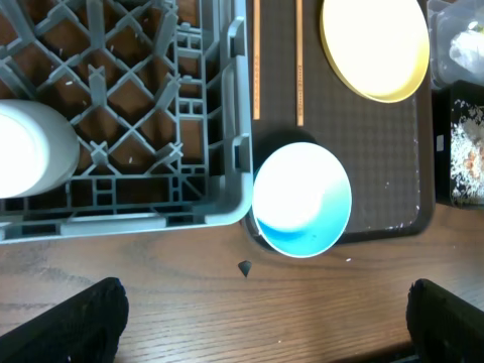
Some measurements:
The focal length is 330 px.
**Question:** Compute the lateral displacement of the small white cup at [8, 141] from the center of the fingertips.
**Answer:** To be in line with the small white cup at [8, 141], the fingertips should slide 0.150 m left.

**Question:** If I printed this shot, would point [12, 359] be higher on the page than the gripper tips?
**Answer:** No.

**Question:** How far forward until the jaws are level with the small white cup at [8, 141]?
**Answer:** Projected onto the approach axis, the distance from the fingertips to the small white cup at [8, 141] comes to 0.111 m.

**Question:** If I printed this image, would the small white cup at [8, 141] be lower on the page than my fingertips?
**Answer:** No.

